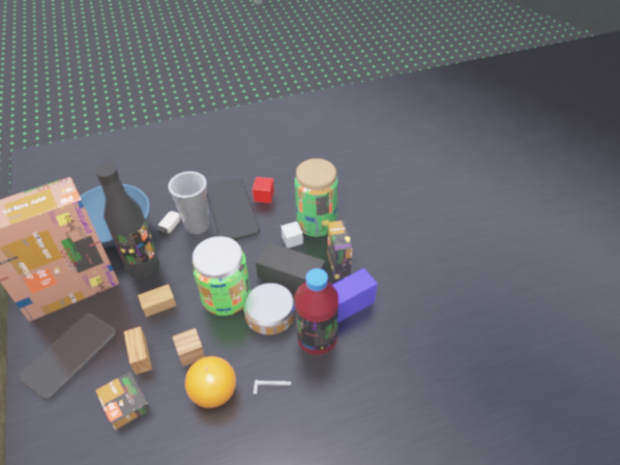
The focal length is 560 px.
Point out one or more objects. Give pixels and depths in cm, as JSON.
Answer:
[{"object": "cup", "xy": [192, 204], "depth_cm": 100.0}, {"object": "jar", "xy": [316, 196], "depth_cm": 97.3}, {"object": "box", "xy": [41, 248], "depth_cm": 85.8}, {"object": "phone", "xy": [66, 356], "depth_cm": 88.9}]

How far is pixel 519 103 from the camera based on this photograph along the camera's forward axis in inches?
52.65

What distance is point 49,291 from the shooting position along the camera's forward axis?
922 mm

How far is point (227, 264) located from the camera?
871 mm

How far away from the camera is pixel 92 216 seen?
1.083 metres

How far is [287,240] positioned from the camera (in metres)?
1.026

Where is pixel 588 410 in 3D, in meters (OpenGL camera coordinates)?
(0.418, -0.268, -0.820)

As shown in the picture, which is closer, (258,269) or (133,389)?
(133,389)

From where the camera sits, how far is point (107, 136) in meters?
1.270

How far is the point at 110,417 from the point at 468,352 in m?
0.554

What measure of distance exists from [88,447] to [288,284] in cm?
39.2

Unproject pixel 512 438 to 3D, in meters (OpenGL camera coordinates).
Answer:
(0.294, -0.299, -0.794)

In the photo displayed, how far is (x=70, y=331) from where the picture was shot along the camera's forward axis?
91.9 cm

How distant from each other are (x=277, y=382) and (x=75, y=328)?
1.149 ft

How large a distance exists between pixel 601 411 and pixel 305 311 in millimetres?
470

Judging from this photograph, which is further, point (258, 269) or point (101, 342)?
point (258, 269)

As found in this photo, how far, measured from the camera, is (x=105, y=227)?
1079 millimetres

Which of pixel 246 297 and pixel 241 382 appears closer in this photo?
pixel 241 382
